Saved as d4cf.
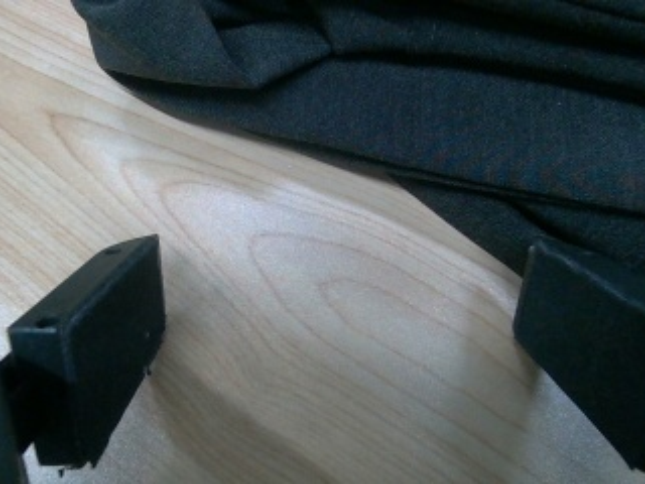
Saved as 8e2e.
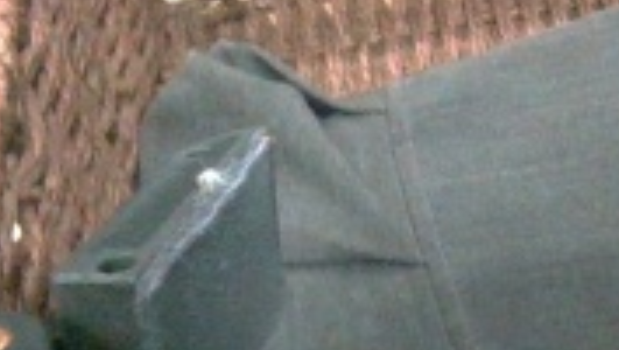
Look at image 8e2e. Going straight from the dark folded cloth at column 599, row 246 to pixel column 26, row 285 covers 5 inches.
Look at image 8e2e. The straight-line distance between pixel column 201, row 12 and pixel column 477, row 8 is 4 inches.
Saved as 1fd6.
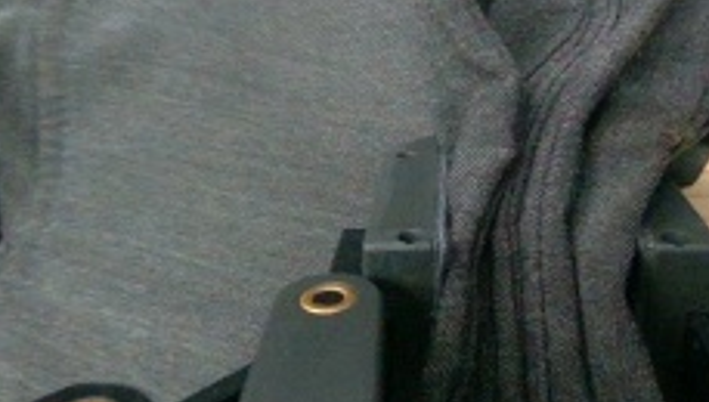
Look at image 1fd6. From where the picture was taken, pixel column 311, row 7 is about 5 inches away.
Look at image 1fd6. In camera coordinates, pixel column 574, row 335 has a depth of 3 inches.
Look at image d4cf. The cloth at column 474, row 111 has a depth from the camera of 5 inches.
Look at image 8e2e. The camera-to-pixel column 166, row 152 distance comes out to 9 inches.
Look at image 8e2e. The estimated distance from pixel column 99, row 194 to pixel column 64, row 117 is 1 inch.
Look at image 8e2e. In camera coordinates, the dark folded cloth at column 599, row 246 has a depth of 7 inches.
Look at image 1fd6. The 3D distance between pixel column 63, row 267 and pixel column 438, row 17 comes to 3 inches.
